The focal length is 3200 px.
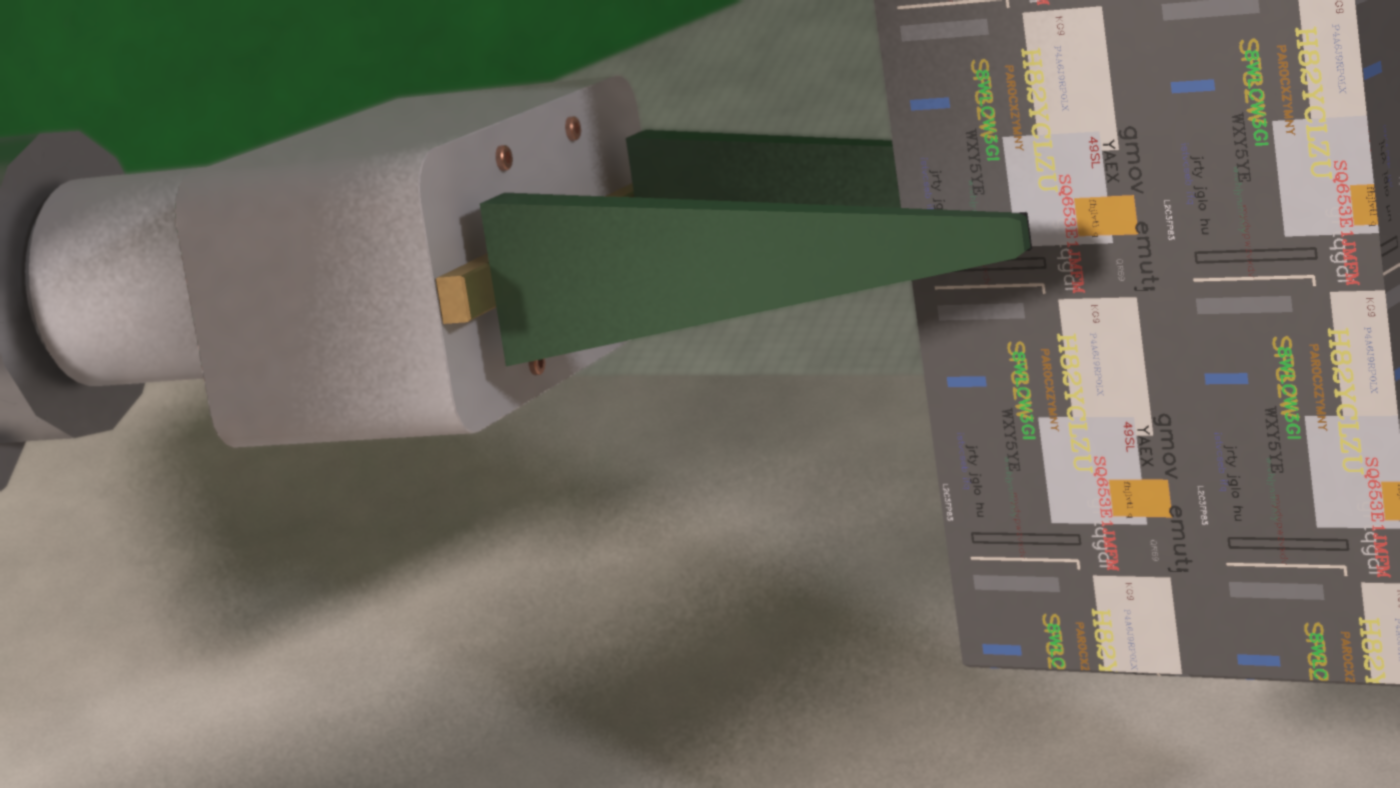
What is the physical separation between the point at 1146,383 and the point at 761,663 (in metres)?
0.17

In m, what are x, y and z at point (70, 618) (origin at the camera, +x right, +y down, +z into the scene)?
(-0.156, 0.056, 0.792)

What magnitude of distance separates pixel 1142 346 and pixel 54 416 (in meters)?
0.23

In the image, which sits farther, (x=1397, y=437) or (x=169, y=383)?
(x=169, y=383)

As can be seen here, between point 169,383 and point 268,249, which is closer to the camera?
point 268,249

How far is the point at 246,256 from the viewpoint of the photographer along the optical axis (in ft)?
1.98

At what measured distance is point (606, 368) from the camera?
2.52 m

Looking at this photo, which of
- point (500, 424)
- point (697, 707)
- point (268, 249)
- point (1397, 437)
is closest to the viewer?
point (1397, 437)

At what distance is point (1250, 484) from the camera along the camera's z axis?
575 mm

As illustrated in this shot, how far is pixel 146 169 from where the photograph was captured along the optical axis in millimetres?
2800

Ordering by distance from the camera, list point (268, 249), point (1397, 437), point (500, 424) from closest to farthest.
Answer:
point (1397, 437), point (268, 249), point (500, 424)

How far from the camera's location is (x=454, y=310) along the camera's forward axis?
0.59 metres

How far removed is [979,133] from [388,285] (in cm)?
11.3

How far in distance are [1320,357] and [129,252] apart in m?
0.24

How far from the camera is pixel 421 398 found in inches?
23.52

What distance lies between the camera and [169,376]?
26.27 inches

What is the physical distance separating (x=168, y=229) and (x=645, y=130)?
0.331ft

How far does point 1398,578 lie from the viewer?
0.56m

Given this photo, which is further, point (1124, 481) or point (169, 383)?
point (169, 383)

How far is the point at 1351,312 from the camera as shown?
556 mm

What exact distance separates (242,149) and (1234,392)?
2.33m

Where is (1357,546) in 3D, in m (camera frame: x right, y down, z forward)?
(0.117, 0.027, 0.567)

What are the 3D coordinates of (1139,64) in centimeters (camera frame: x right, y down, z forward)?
(7.8, -5.8, 56.6)
